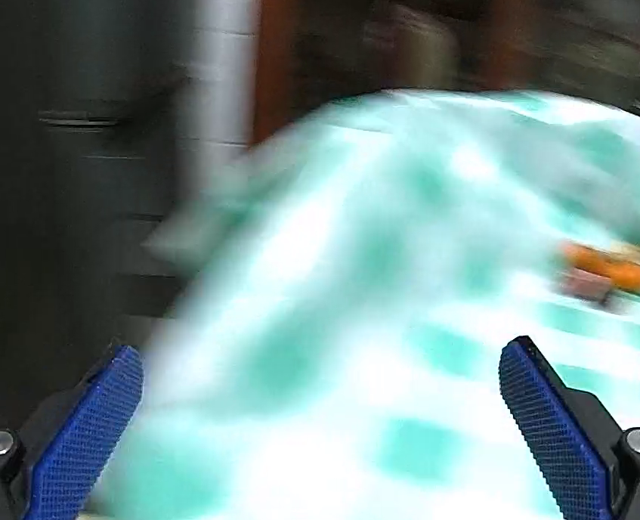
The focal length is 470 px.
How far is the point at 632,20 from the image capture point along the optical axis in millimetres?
1270

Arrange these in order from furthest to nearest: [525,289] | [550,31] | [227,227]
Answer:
[550,31]
[525,289]
[227,227]

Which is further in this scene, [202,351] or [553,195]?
[553,195]

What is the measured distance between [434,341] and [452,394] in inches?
2.46

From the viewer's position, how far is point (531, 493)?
0.887ft

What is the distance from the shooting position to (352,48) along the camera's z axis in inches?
57.80

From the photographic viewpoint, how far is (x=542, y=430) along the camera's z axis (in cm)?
8.7

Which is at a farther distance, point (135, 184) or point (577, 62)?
point (577, 62)

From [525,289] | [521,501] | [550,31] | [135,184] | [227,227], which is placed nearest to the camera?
[521,501]

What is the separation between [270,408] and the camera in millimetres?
297

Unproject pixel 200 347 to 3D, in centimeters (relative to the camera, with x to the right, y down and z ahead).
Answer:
(-7.4, 5.5, 27.9)

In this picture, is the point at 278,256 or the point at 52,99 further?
the point at 52,99

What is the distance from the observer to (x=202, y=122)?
3.819ft

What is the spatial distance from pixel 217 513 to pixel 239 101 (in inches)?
43.23

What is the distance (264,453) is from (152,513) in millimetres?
85

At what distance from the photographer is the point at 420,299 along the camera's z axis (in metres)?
0.409

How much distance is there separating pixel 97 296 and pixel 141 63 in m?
0.324

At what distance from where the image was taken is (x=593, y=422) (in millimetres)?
75

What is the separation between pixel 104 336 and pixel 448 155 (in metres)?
0.507

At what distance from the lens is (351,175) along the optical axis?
0.346 metres

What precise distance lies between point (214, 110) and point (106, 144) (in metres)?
0.731

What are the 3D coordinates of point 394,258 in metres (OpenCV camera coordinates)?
(0.061, -0.001, 0.382)

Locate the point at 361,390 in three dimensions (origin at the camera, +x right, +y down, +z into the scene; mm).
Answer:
(32, 100, 346)
